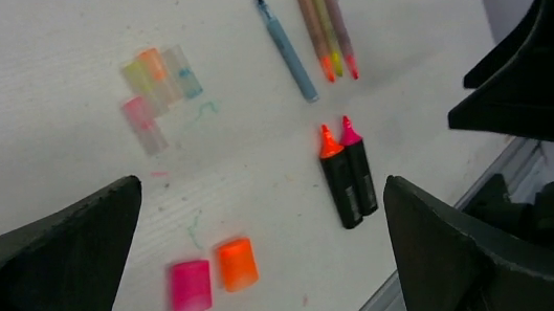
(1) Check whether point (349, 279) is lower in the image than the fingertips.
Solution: yes
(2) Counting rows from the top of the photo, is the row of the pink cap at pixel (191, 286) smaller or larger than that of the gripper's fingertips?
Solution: larger
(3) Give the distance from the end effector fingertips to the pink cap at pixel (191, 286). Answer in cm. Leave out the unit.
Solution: 15.8
